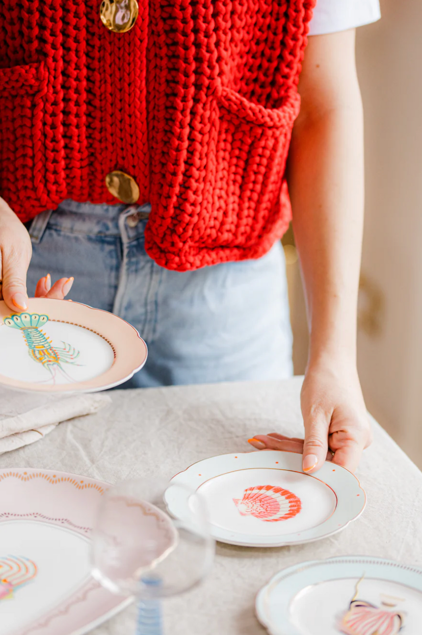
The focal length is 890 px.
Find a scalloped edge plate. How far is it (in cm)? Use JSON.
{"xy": [274, 462], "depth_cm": 79.8}
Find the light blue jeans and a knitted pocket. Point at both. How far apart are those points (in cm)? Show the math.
Light blue jeans: pixel (167, 300), depth ≈ 98.7 cm
Knitted pocket: pixel (253, 164), depth ≈ 91.4 cm
Offset across the image ≈ 16.5 cm
Depth offset = 98.7 - 91.4 = 7.3 cm
Total distance = sqrt(offset across the image^2 + depth offset^2) = sqrt(16.5^2 + 7.3^2) = 18.0 cm
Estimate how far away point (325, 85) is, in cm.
92.2
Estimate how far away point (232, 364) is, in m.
1.041
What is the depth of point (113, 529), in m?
0.600
